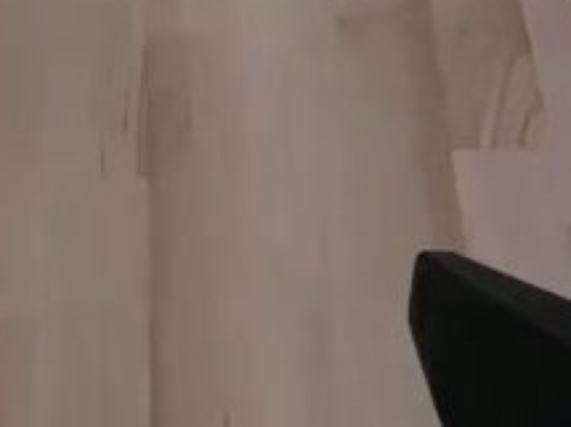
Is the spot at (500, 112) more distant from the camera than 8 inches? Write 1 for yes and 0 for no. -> 1
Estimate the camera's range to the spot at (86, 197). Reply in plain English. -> 15 inches from the camera.
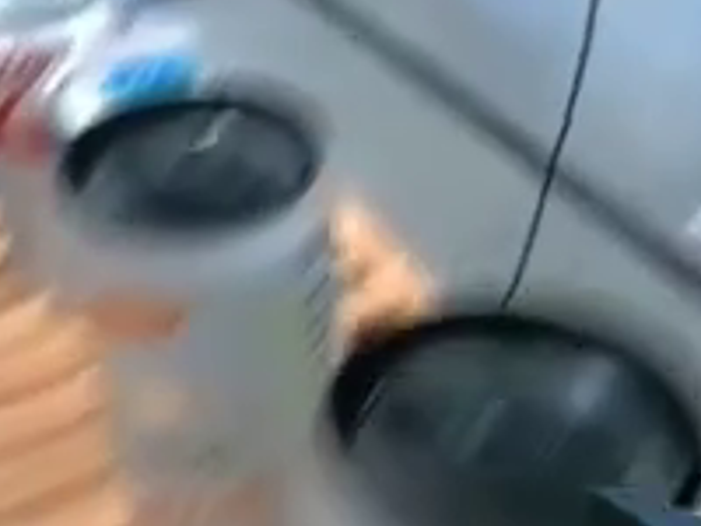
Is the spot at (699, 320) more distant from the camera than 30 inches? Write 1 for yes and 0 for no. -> 1
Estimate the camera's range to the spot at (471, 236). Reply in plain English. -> 85 inches from the camera.
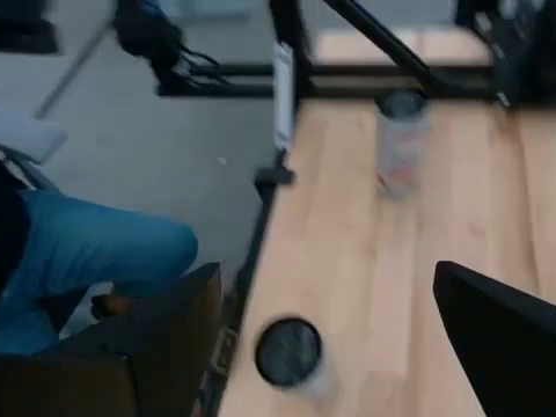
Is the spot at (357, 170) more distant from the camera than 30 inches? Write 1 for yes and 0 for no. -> 0
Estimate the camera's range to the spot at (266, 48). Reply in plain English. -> 81 inches from the camera.
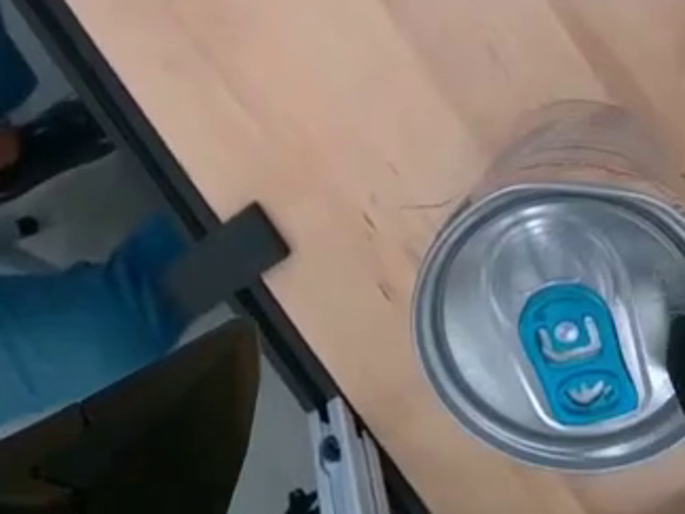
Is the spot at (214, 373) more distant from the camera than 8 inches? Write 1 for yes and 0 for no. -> 0
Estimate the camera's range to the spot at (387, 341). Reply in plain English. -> 10 inches from the camera.
